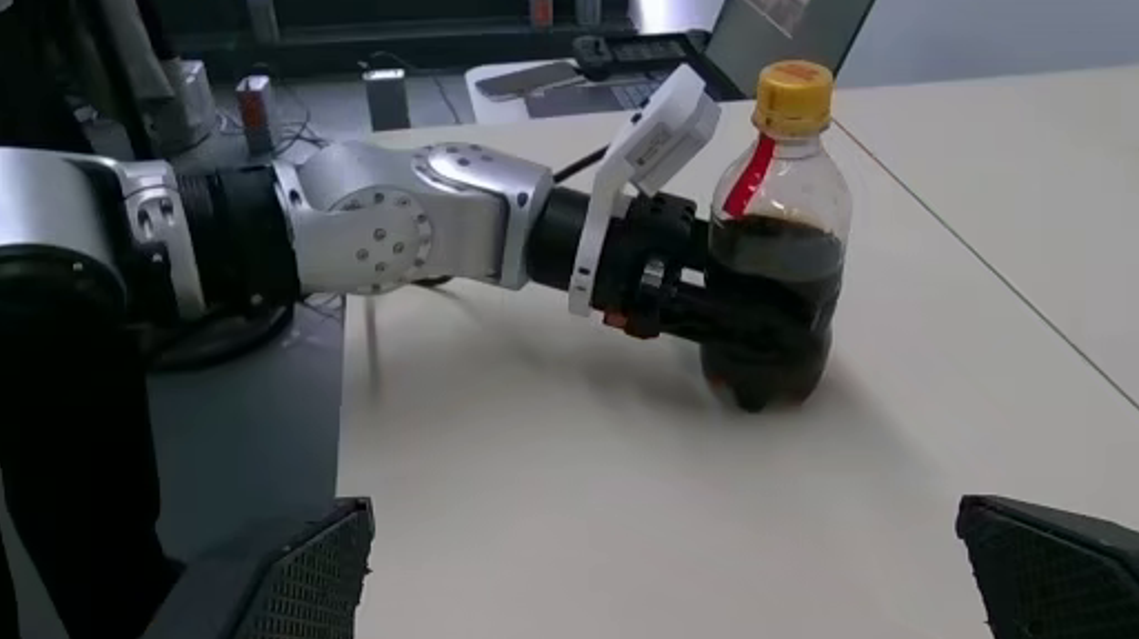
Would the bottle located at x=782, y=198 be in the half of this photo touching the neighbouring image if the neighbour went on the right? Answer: yes
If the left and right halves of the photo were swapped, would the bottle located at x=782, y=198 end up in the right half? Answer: no
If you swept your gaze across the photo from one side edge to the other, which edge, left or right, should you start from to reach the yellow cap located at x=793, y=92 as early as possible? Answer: right
